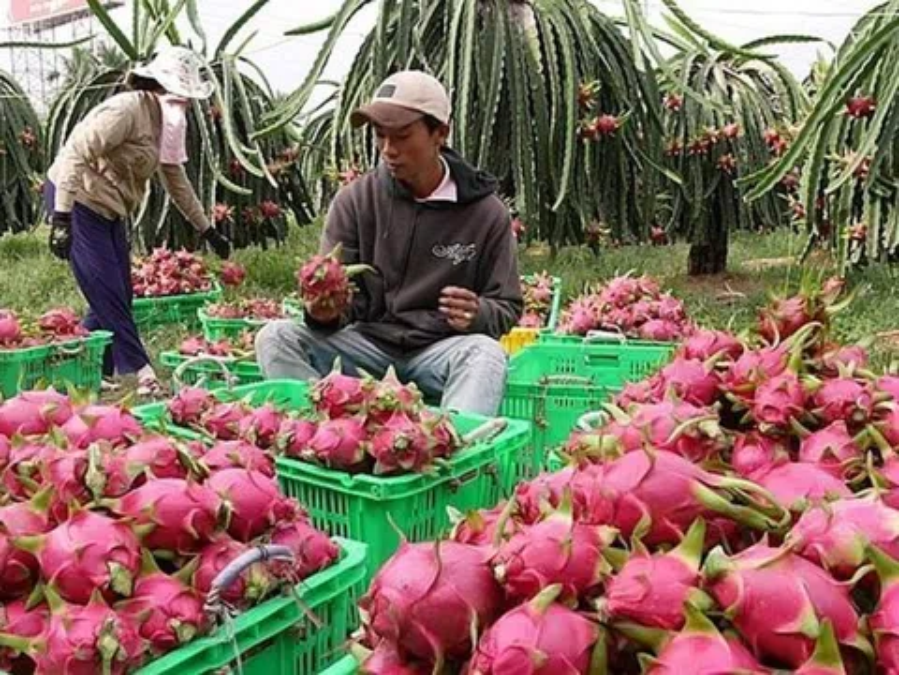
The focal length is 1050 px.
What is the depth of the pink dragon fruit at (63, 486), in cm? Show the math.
Edge pixels: (63, 451), (63, 520)
True size ~ 9.5 cm
Size in the image = 520 - 451 = 69 px
Distance = focal length * true size / size in the image = 1050 * 9.5 / 69 = 144.6 cm
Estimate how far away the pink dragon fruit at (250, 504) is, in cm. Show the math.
Edge pixels: (226, 468), (257, 536)
True size ~ 10.5 cm
Size in the image = sqrt((257 - 226)**2 + (536 - 468)**2) = 75 px
Distance = focal length * true size / size in the image = 1050 * 10.5 / 75 = 147.0 cm
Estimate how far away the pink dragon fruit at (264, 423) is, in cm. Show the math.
Edge pixels: (271, 403), (252, 443)
True size ~ 9.3 cm
Size in the image = sqrt((271 - 252)**2 + (443 - 403)**2) = 44 px
Distance = focal length * true size / size in the image = 1050 * 9.3 / 44 = 221.9 cm
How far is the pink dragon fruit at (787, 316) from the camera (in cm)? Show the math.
Edge pixels: (757, 332), (823, 304)
True size ~ 11.4 cm
Size in the image = sqrt((823 - 757)**2 + (332 - 304)**2) = 72 px
Distance = focal length * true size / size in the image = 1050 * 11.4 / 72 = 166.2 cm
